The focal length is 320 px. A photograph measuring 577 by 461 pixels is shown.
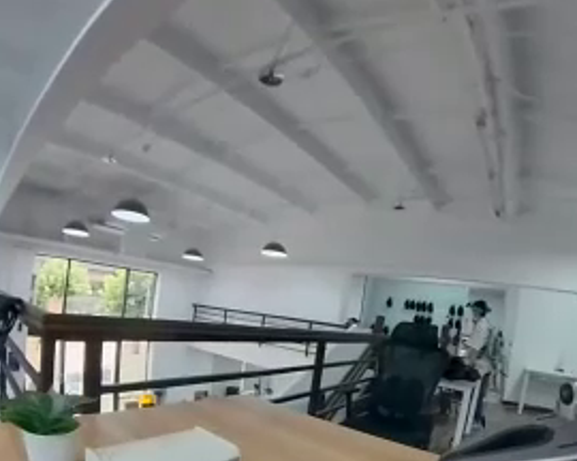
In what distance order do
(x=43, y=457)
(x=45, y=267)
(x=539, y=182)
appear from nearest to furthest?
(x=43, y=457) → (x=539, y=182) → (x=45, y=267)

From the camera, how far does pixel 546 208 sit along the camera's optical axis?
4.633m

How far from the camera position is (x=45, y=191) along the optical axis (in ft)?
18.648

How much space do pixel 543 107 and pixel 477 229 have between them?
9.051 ft

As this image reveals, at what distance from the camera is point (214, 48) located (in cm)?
358.8

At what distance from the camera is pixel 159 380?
1117 mm

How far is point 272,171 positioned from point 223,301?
2.771 metres

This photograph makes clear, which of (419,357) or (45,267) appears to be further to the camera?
(45,267)

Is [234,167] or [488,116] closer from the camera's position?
[488,116]

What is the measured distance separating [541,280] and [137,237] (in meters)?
7.551

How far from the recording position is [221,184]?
255.81 inches

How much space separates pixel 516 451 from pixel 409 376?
2035 millimetres

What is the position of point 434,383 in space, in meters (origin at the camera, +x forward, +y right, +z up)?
(1.763, 0.939, -0.938)

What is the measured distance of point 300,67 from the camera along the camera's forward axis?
3.325 m

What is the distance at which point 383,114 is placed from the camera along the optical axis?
3934 millimetres

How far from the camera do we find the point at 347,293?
5.797 m

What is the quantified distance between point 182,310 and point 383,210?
4578 millimetres

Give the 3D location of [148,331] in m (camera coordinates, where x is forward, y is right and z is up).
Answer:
(1.095, -0.512, -0.339)

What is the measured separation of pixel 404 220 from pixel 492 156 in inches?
90.42

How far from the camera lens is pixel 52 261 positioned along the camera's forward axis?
5.458 meters

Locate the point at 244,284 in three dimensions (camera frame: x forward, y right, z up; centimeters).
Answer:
(679.5, -93.3, -111.2)

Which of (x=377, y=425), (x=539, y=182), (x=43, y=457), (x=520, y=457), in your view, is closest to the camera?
(x=520, y=457)

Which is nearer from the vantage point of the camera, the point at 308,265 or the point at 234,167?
the point at 234,167
